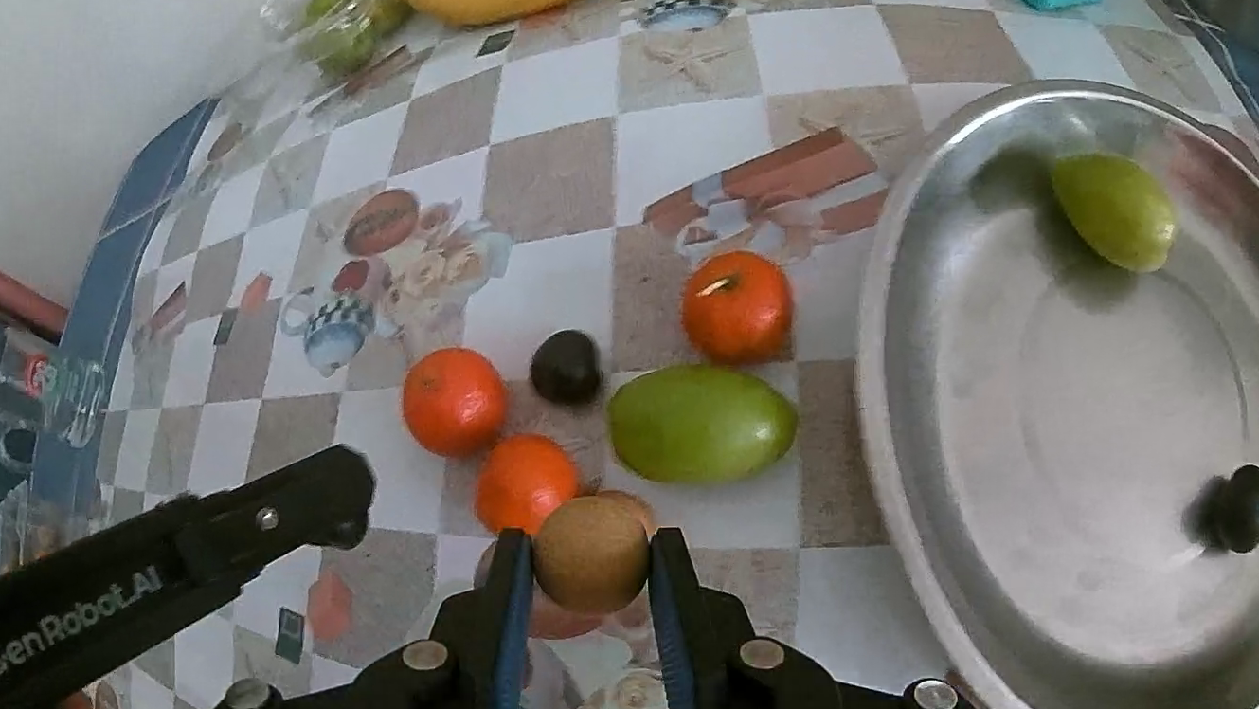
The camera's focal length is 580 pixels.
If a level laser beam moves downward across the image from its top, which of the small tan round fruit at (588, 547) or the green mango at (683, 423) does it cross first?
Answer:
The green mango
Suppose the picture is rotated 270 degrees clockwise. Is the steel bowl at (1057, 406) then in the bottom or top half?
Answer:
Top
